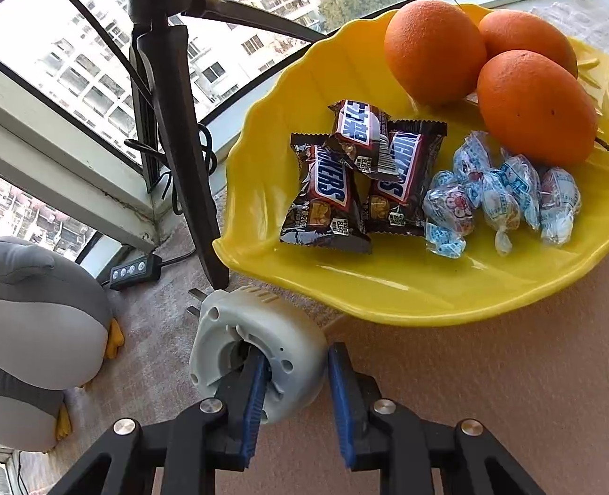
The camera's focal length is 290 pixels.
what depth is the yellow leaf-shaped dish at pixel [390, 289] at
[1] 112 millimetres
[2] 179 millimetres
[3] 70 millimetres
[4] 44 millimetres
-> 1
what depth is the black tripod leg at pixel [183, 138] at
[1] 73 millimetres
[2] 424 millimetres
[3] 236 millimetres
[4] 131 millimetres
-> 4
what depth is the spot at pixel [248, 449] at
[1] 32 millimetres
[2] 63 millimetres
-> 2
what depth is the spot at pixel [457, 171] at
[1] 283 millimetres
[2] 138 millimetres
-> 2
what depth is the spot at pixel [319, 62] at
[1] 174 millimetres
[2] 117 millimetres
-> 1
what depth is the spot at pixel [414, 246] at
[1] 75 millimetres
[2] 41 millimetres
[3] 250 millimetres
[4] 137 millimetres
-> 4
